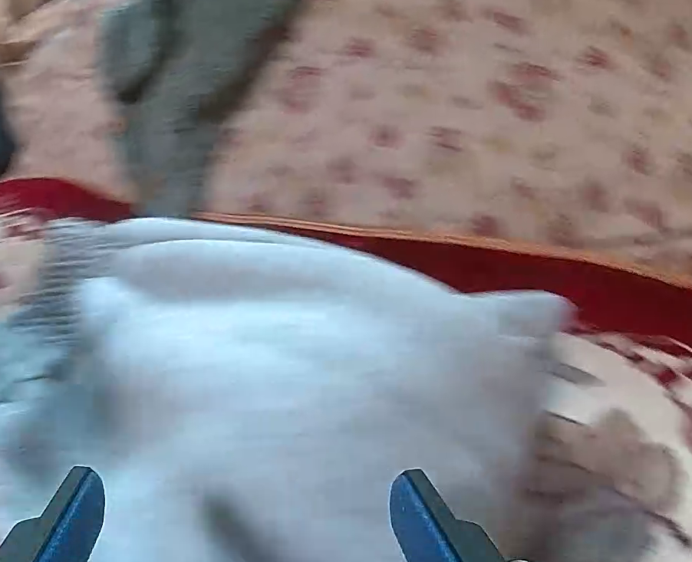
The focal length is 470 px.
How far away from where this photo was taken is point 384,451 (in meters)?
0.157

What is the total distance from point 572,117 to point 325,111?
27.0 centimetres

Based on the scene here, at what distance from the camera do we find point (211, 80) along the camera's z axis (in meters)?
0.521

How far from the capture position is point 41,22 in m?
0.736

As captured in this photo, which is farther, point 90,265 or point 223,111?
point 223,111

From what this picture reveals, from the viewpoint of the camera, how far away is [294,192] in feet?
1.751

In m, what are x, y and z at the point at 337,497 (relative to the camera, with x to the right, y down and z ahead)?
(-0.001, 0.071, 0.145)

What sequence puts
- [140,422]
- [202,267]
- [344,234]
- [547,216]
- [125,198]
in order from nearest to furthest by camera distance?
[140,422], [202,267], [547,216], [344,234], [125,198]

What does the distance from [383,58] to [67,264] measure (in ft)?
1.308

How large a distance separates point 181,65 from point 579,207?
19.15 inches

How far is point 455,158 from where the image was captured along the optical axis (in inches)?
18.12

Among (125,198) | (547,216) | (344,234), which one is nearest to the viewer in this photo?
(547,216)

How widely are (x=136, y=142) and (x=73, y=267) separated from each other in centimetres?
44.1

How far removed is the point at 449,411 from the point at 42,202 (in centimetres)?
70.1

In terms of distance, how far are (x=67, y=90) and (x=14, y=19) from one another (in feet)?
1.058

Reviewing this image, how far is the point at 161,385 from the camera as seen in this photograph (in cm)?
17.1

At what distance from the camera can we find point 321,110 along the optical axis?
0.518 metres

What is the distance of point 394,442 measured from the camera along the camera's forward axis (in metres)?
0.159

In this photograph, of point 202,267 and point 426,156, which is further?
point 426,156

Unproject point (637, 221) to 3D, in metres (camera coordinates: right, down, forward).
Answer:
(0.287, -0.066, 0.392)

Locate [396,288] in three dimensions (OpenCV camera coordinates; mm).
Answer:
(22, 3, 201)

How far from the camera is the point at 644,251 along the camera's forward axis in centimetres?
39.3

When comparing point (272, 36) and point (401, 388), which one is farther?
point (272, 36)
